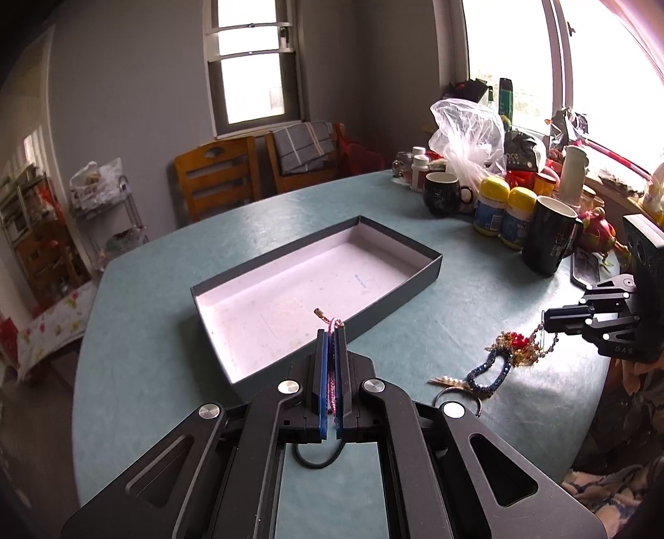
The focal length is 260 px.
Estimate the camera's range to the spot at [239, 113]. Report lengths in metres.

about 1.154m

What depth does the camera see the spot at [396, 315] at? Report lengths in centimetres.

about 29.5cm

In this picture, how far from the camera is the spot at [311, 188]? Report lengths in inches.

about 27.2in

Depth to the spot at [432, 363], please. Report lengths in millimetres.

about 236mm

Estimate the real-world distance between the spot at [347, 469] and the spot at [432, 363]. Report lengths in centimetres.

about 13.4cm

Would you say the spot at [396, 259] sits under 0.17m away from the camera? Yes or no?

no

